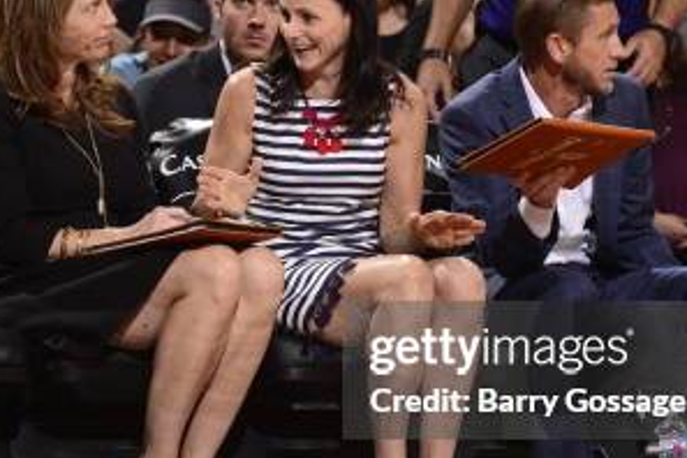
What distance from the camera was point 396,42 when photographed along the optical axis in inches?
705

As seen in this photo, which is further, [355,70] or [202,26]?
[202,26]

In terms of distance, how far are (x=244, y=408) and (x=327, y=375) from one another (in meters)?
0.24

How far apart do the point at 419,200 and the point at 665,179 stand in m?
3.13

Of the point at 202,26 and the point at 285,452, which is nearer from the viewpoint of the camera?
the point at 285,452

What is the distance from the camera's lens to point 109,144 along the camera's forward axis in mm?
13685

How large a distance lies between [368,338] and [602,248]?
1.16 meters

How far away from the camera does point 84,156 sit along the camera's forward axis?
13550mm

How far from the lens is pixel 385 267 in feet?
43.2

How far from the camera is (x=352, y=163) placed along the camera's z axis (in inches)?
542

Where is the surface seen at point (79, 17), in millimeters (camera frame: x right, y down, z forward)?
(-658, -529, 13479)

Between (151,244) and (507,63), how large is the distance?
2.46 metres

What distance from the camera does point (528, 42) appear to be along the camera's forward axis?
14163 millimetres

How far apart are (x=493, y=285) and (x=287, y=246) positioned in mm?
536

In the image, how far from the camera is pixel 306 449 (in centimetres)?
1394

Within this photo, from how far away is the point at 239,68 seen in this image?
51.3 ft

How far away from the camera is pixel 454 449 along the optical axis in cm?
1343

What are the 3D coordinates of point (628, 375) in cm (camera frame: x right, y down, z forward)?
(72, 37, 1370)

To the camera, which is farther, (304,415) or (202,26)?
(202,26)

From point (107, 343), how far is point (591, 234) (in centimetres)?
157

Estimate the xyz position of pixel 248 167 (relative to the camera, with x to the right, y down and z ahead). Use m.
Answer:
(-0.24, -0.16, 13.78)
